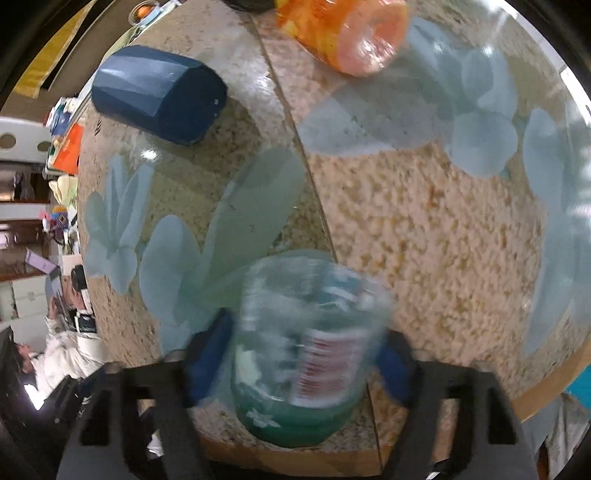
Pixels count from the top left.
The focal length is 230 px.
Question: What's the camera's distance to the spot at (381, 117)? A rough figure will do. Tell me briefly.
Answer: Roughly 110 mm from the viewpoint.

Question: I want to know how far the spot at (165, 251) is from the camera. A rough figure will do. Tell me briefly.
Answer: Maybe 157 mm.

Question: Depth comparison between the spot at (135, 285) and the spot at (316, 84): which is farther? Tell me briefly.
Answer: The spot at (135, 285) lies farther out.

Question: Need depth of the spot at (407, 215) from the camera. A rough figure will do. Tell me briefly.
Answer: The camera is 112 mm from the spot at (407, 215).

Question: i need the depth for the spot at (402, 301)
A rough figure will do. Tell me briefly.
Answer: Somewhere near 117 mm.

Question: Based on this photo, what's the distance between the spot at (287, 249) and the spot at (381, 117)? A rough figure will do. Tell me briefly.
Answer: Around 97 mm.

